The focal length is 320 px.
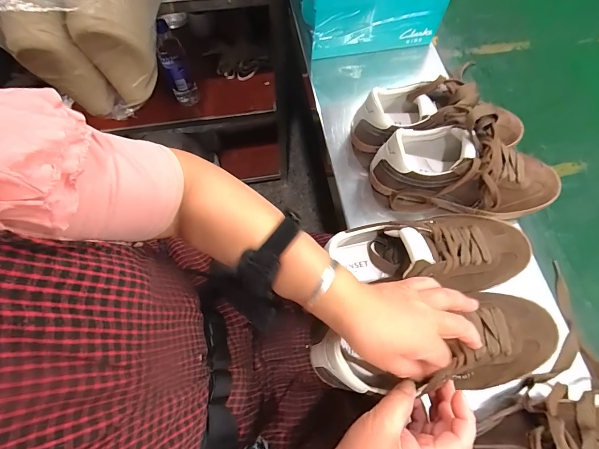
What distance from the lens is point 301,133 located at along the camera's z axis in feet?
4.152

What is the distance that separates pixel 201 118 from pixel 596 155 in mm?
872

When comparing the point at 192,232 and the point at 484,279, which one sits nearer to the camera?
the point at 192,232

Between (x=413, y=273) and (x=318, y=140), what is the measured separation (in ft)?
3.311

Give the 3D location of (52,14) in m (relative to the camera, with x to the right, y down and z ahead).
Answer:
(-0.321, -0.273, 0.418)

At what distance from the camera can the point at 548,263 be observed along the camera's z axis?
0.450 m

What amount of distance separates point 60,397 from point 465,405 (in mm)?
286

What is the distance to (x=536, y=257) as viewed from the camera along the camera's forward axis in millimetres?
445

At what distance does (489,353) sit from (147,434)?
0.310 meters

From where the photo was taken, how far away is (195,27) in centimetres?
103.9

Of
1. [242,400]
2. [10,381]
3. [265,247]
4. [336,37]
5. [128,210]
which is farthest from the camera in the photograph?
[336,37]

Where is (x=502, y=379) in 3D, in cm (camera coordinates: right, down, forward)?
(20.6, 15.7, 32.5)

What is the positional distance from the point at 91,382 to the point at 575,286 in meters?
0.567

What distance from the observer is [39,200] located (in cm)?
17.3

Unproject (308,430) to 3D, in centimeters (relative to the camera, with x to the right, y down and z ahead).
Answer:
(1.0, 24.8, 38.6)

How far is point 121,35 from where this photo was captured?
473 millimetres

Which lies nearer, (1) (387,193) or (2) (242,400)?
(2) (242,400)

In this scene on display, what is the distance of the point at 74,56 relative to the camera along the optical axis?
0.479 meters

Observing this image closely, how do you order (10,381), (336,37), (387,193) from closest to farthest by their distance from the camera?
(10,381) < (387,193) < (336,37)

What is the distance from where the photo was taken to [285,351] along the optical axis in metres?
0.484

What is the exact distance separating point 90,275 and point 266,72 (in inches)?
34.42

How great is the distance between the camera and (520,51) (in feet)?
2.022
